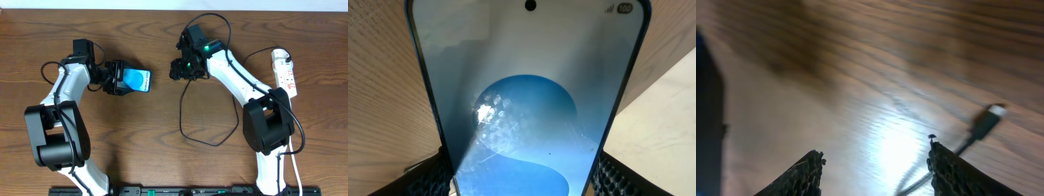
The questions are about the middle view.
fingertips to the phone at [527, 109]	3.6 cm
